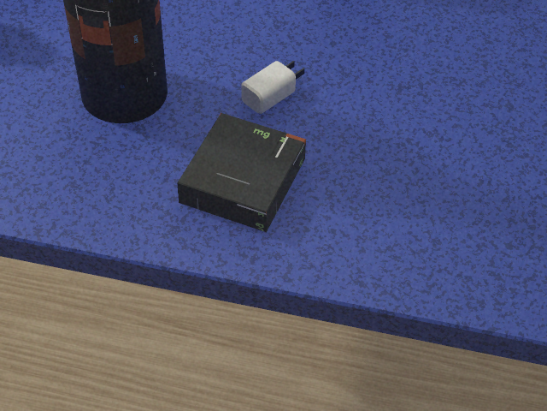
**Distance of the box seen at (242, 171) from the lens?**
0.784m

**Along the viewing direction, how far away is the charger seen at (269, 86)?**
0.848m

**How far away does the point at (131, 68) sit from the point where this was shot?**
0.806m

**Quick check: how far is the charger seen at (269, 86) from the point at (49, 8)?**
0.248m

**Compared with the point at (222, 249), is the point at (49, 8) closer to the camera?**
no

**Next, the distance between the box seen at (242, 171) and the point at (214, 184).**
0.025m

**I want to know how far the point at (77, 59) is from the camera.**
0.816m

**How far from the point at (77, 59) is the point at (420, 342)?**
0.942m

